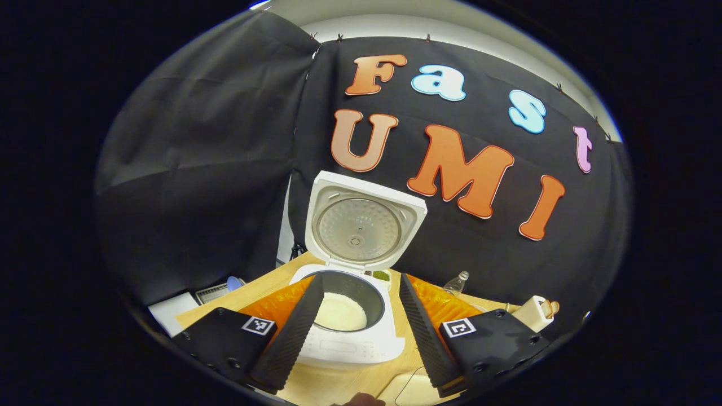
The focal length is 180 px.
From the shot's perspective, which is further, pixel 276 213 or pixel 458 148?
pixel 276 213

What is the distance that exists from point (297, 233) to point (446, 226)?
879mm

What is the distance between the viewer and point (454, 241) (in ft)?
2.076

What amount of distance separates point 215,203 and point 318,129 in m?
0.647

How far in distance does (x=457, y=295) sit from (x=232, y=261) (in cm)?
108.2

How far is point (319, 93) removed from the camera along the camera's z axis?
2.568 ft

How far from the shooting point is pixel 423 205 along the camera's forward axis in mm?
347

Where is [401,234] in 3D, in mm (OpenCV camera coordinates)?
(92, 74, 390)

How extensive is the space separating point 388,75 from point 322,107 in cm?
38.9

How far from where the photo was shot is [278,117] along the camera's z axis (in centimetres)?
73.0

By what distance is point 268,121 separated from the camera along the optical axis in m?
0.683

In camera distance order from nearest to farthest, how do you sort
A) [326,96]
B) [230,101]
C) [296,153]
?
1. [230,101]
2. [326,96]
3. [296,153]

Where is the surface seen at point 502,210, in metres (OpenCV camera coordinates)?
(0.530, 0.022, 0.520)

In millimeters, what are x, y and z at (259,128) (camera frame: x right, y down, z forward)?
(-453, -392, 656)

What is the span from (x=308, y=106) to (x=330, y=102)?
13.1cm

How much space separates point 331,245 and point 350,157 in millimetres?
495

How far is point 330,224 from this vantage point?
0.402 meters

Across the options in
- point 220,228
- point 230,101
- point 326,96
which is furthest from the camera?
point 326,96

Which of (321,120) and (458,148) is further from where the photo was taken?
(321,120)

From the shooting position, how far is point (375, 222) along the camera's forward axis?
0.385 meters

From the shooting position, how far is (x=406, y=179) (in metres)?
0.676

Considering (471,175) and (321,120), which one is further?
(321,120)

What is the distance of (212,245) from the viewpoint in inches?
24.29
